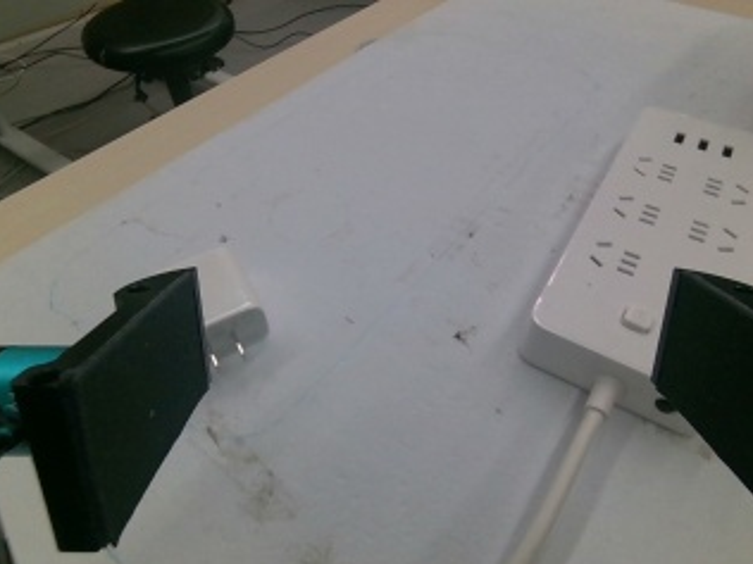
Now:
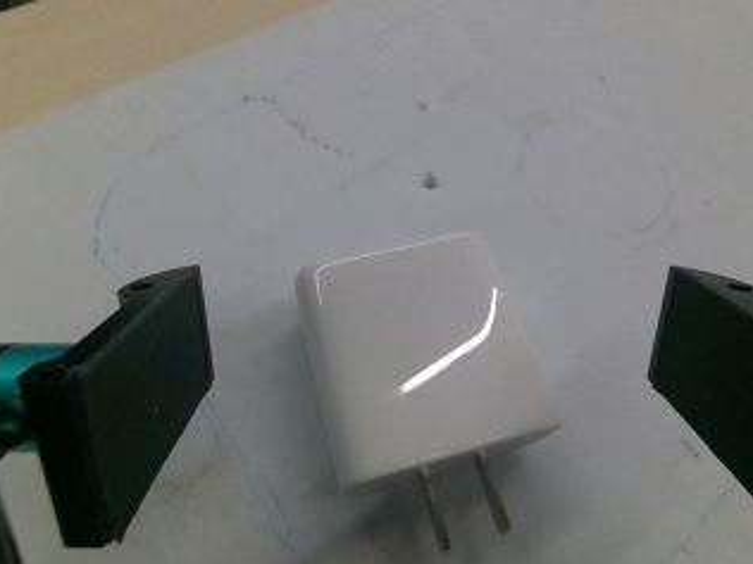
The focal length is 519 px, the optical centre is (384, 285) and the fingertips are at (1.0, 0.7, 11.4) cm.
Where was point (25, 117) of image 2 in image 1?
[1, 260]
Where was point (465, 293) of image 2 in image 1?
[221, 275]
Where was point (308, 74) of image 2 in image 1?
[156, 203]
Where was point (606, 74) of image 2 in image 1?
[320, 167]
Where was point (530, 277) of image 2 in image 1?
[273, 267]
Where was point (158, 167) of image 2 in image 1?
[79, 264]
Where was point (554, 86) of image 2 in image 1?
[290, 179]
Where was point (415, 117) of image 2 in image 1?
[215, 211]
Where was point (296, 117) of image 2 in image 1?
[151, 225]
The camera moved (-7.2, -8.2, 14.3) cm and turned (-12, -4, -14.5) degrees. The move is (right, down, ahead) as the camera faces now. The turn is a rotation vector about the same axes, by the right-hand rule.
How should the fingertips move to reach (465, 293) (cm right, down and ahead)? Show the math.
Same point in image 1: (221, 275)
Lens distortion: small
Corrected for the turn = (221, 275) rotated by (12, 4, 14.5) degrees = (277, 129)
Disparity in x = 277 − 465 = -188 px
Pixels from centre = 277 − 384 = -107 px
Depth = (focal length × move right − pixels from centre × move ahead) ÷ disparity = (519 × (-7.2) − (-107) × 14.3) ÷ (-188) = (-3736.8 − (-1530.1)) ÷ (-188) = -2206.7 ÷ (-188) = 11.7 cm
Right of the camera = (x − centre x) × depth ÷ focal length = (465 − 384) × 11.7 ÷ 519 = 1.8 cm
Down from the camera = (y − centre y) × depth ÷ focal length = (293 − 285) × 11.7 ÷ 519 = 0.2 cm
From the fingertips = (right, down, depth) − fingertips = (1.8, 0.2, 11.7) − (1.0, 0.7, 11.4) = (0.8, -0.5, 0.3) cm
Is that point where the fingertips would close? maybe
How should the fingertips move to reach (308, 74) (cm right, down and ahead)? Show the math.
Same point in image 1: (156, 203)
Lens distortion: small
Corrected for the turn = (156, 203) rotated by (12, 4, 14.5) degrees = (227, 37)
Disparity in x = 227 − 308 = -81 px
Pixels from centre = 227 − 384 = -157 px
Depth = (focal length × move right − pixels from centre × move ahead) ÷ disparity = (519 × (-7.2) − (-157) × 14.3) ÷ (-81) = (-3736.8 − (-2245.1)) ÷ (-81) = -1491.7 ÷ (-81) = 18.4 cm
Right of the camera = (x − centre x) × depth ÷ focal length = (308 − 384) × 18.4 ÷ 519 = -2.7 cm
Down from the camera = (y − centre y) × depth ÷ focal length = (74 − 285) × 18.4 ÷ 519 = -7.5 cm
From the fingertips = (right, down, depth) − fingertips = (-2.7, -7.5, 18.4) − (1.0, 0.7, 11.4) = (-3.7, -8.2, 7.0) cm
Is that point where the fingertips would close? no
